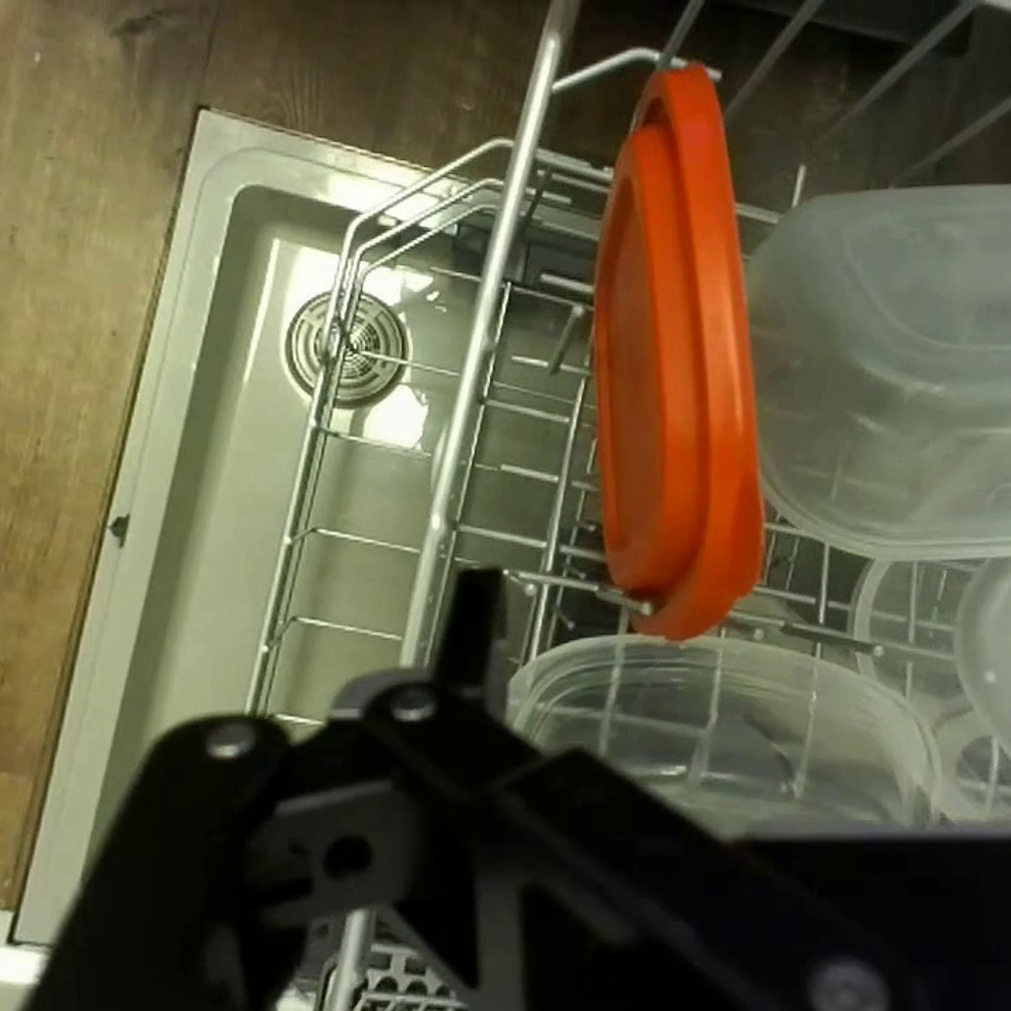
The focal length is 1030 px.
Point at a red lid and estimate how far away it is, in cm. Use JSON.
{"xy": [677, 367], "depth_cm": 25.3}
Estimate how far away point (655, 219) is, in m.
0.266
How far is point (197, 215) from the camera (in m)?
0.707
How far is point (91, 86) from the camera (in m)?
0.880
